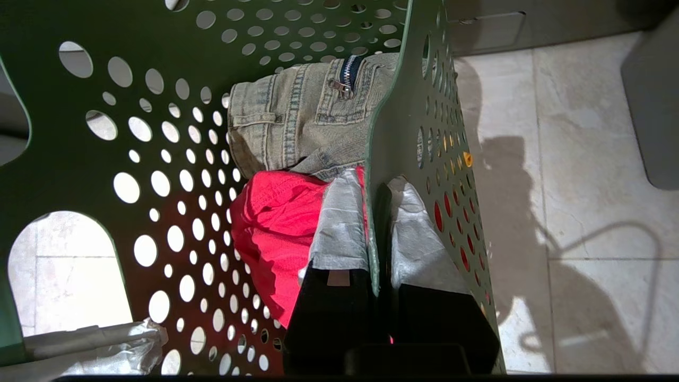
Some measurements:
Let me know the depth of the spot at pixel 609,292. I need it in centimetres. 55.3 cm
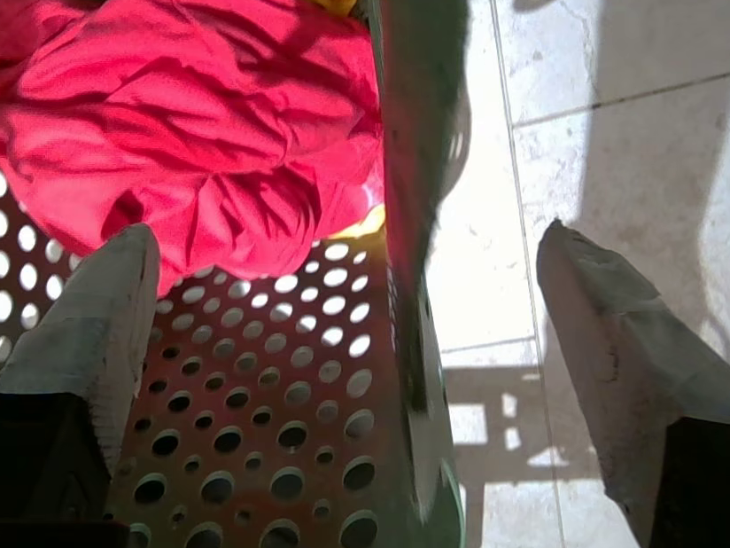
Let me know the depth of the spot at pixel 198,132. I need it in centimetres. 25.1 cm
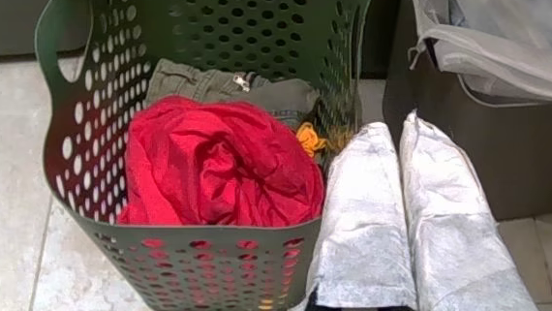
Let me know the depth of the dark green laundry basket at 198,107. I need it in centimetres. 74.1 cm
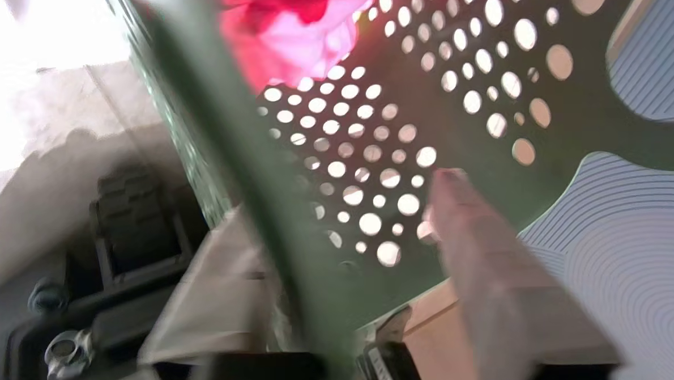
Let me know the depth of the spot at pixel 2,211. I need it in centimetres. 39.9 cm
